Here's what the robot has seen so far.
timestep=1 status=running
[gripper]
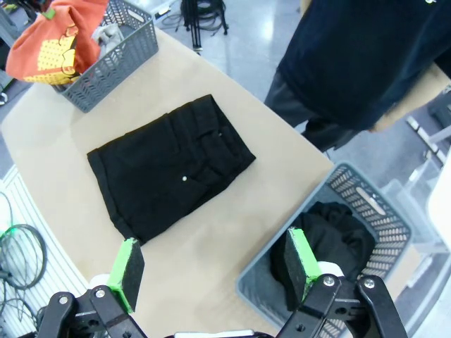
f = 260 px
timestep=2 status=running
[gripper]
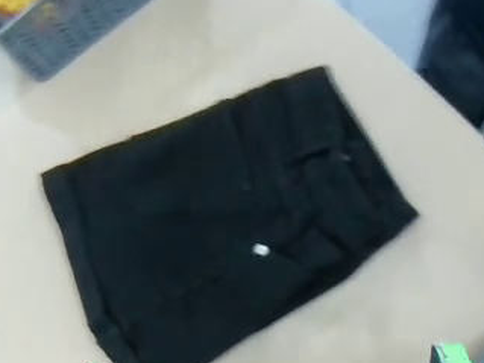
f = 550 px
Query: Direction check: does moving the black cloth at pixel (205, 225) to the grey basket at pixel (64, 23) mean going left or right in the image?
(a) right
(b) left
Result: (b) left
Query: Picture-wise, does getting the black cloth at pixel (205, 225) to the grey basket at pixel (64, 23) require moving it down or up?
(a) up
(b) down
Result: (a) up
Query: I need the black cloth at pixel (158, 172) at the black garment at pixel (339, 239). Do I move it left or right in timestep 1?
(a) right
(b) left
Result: (a) right
